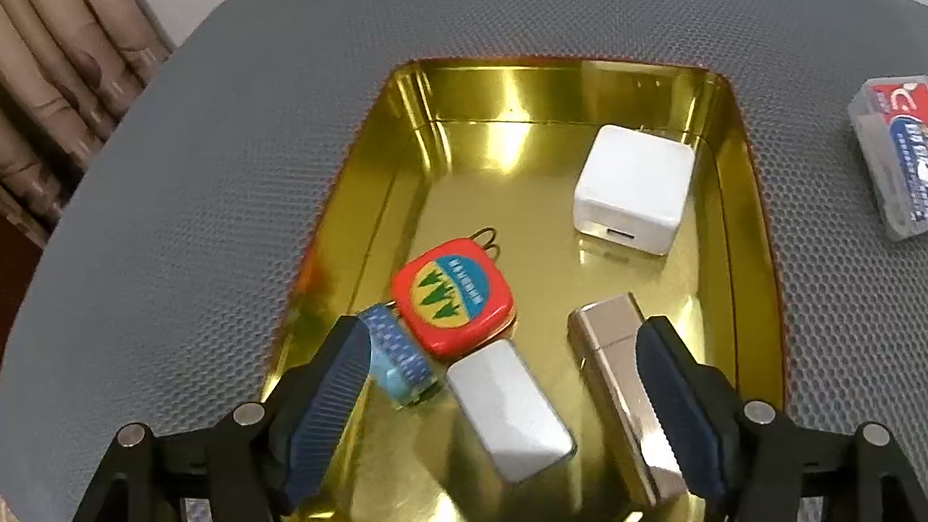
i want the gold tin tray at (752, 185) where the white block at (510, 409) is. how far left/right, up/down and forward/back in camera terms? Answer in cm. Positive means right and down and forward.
-10.2, +8.5, -1.1
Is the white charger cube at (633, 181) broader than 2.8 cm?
yep
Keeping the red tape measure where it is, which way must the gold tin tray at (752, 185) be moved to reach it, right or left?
left
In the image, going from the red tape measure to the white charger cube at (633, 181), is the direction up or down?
up
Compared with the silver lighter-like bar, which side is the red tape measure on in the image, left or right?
left
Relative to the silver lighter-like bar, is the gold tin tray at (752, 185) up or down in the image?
up
